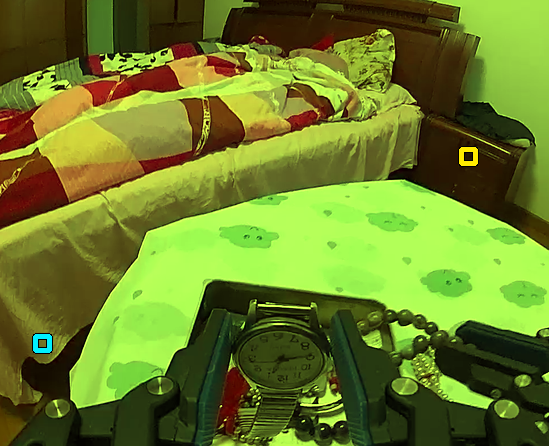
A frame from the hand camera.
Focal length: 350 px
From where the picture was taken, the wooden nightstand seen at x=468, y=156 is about 144.5 cm away.
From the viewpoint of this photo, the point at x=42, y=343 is 67.8 cm away.
